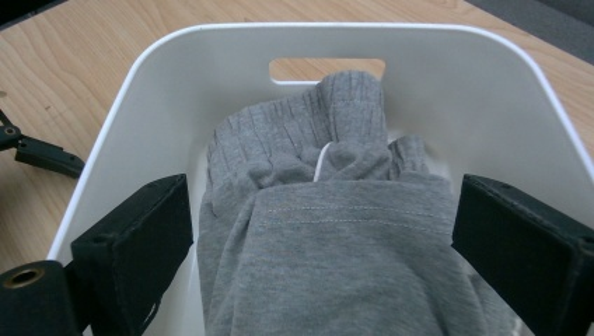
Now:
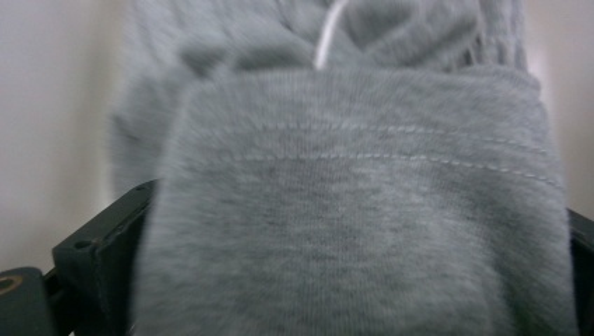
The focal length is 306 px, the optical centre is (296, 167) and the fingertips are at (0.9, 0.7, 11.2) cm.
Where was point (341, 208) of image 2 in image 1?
[330, 245]
